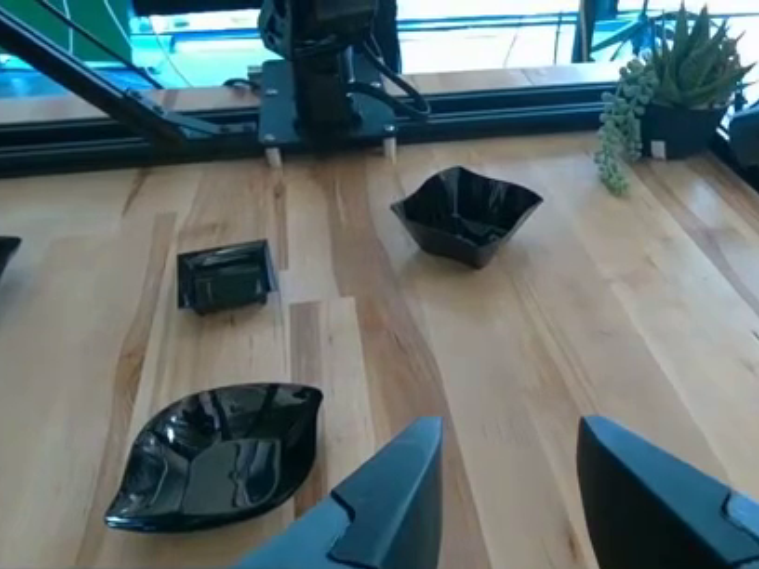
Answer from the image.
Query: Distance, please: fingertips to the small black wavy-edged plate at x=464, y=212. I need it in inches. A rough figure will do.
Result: 15
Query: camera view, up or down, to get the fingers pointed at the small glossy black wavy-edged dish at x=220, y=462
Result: down
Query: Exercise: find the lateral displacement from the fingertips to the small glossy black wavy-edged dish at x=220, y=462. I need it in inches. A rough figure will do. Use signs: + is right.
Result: -5
